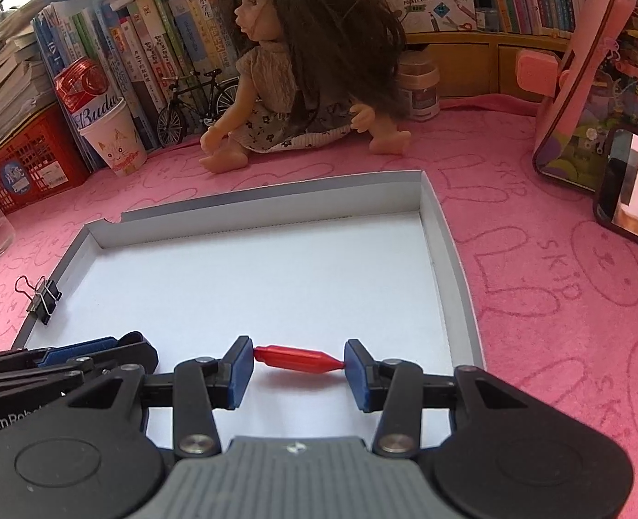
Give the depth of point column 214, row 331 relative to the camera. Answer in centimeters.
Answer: roughly 20.1 cm
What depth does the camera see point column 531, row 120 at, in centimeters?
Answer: roughly 31.4 cm
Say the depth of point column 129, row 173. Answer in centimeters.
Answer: roughly 42.0 cm
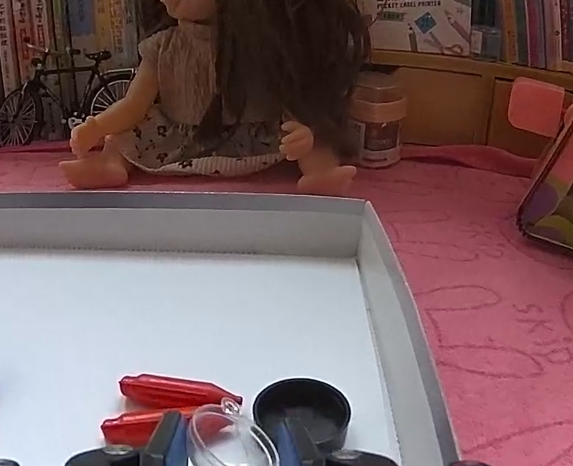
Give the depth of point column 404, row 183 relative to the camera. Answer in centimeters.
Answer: roughly 42.4 cm
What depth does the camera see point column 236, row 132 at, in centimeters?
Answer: roughly 40.8 cm
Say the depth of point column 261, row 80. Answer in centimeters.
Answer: roughly 38.0 cm
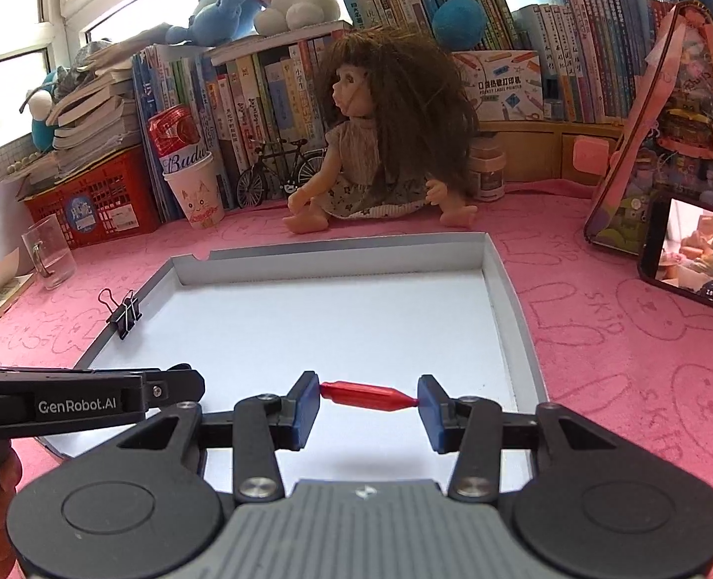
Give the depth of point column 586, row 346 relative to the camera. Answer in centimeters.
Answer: roughly 21.0 cm
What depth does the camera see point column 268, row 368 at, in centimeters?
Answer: roughly 24.1 cm
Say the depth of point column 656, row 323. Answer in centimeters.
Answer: roughly 20.8 cm
